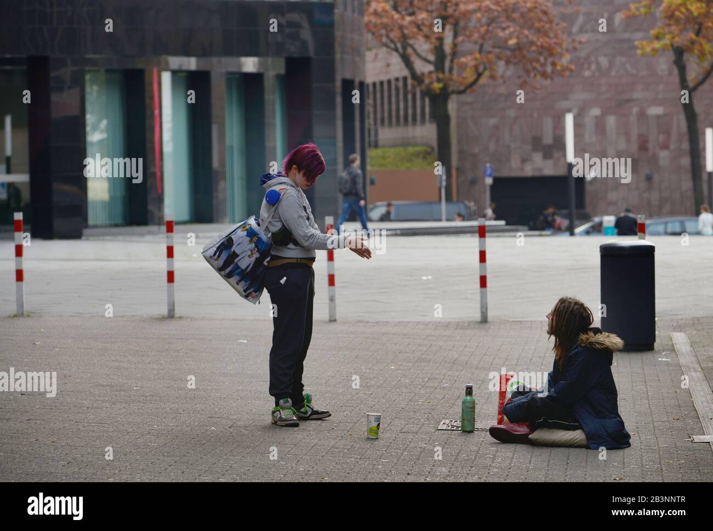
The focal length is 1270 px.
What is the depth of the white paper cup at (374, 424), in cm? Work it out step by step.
Edges: (373, 412), (373, 439)
Actual span ≈ 15.3 cm
Span in the image = 439 - 412 = 27 px
Depth = focal length * actual span / span in the image = 1270 * 15.3 / 27 = 719.7 cm
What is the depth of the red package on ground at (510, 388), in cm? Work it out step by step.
Edges: (506, 372), (502, 424)
Actual span ≈ 31.3 cm
Span in the image = sqrt((506 - 502)^2 + (424 - 372)^2) = 52 px
Depth = focal length * actual span / span in the image = 1270 * 31.3 / 52 = 764.4 cm
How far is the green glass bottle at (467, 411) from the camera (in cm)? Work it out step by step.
Edges: (468, 383), (467, 432)
Actual span ≈ 29.0 cm
Span in the image = sqrt((468 - 467)^2 + (432 - 383)^2) = 49 px
Depth = focal length * actual span / span in the image = 1270 * 29.0 / 49 = 751.6 cm
